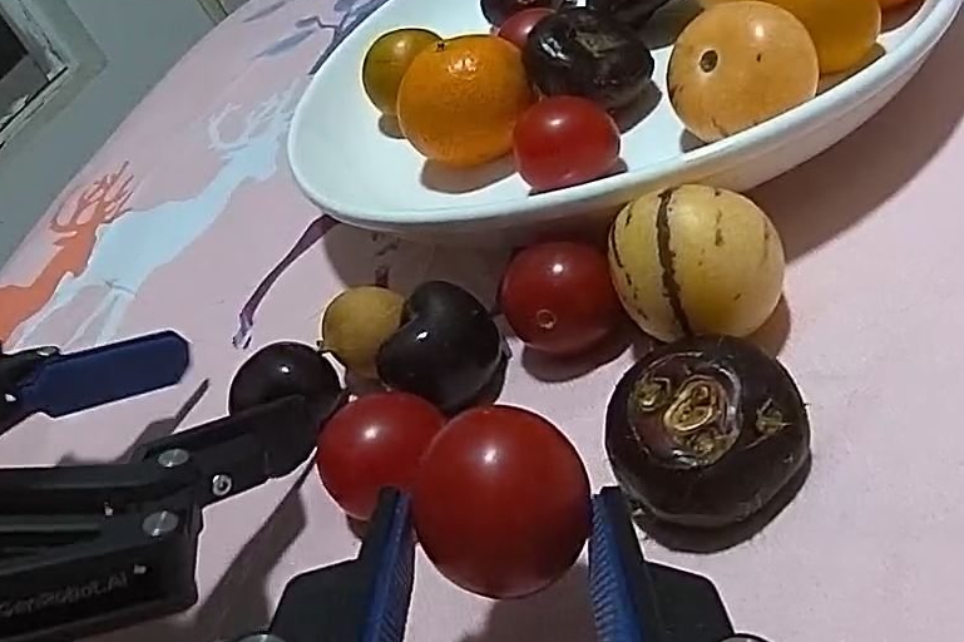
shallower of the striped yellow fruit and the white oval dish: the striped yellow fruit
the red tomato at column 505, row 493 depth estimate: 11.3 centimeters
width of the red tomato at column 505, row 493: 2.8 centimeters
